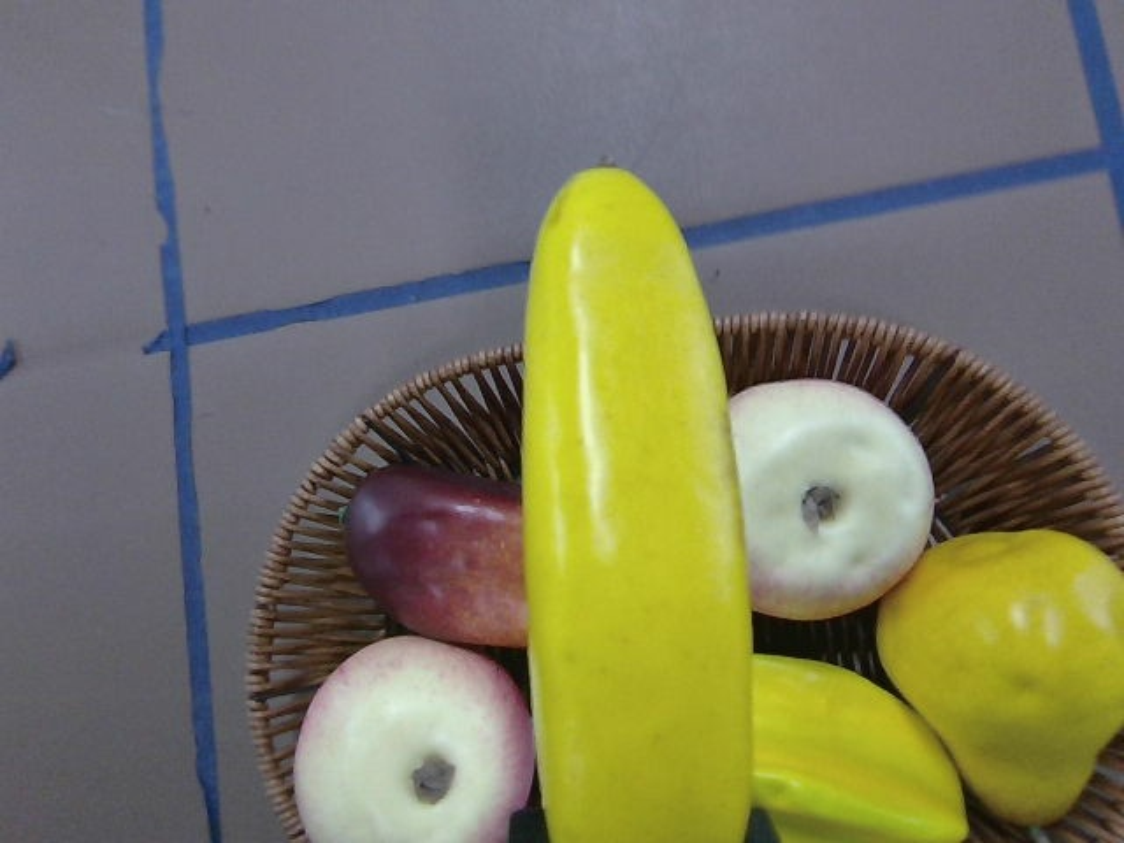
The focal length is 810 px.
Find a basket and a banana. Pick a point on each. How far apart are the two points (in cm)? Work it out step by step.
Basket: at (1012, 469), depth ≈ 28.3 cm
Banana: at (638, 580), depth ≈ 11.0 cm
Offset in the image plane ≈ 14.6 cm
Depth offset = 28.3 − 11.0 = 17.3 cm
Distance = √(offset in the image plane² + depth offset²) = √(14.6² + 17.3²) = 22.6 cm
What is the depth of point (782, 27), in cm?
34.3
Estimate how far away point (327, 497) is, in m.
0.31
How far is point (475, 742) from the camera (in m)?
0.25
